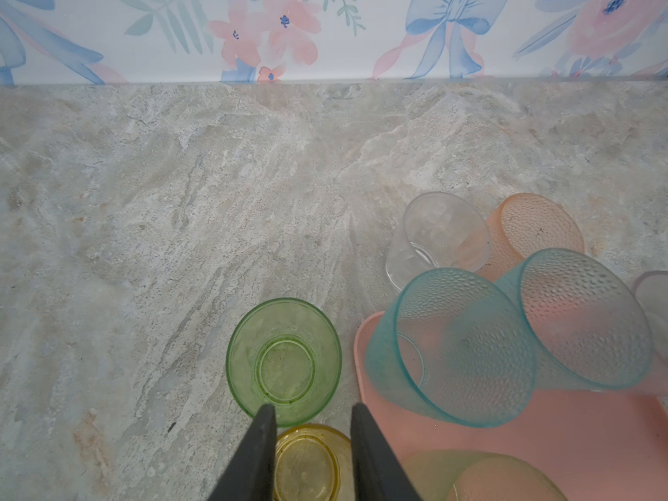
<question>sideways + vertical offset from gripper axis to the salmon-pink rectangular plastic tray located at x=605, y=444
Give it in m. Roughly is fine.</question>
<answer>Right: 0.25 meters, down: 0.16 meters</answer>
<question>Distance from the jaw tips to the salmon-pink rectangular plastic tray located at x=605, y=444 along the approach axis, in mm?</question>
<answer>Approximately 86 millimeters</answer>
